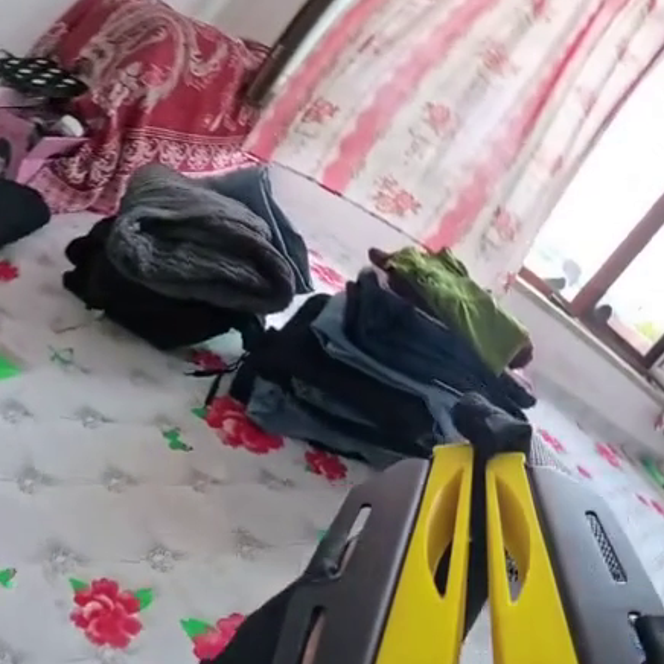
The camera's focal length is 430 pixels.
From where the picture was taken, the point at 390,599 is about 3 inches away.
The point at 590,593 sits 2 inches from the camera.
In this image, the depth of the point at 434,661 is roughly 2 inches.
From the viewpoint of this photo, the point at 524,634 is 2 inches away.
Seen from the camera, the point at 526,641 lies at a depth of 2 inches.
